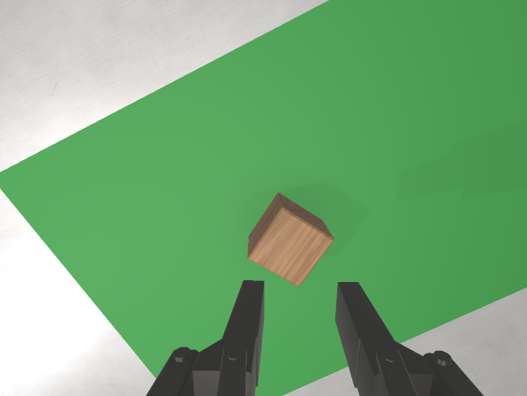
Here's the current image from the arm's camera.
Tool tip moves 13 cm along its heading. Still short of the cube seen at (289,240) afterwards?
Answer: nope
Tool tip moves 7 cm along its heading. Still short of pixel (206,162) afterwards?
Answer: yep
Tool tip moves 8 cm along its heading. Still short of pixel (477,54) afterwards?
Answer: yep
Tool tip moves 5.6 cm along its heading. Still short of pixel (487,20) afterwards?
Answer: yep
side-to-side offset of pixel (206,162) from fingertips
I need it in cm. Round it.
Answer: left: 7
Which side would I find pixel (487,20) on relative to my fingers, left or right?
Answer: right
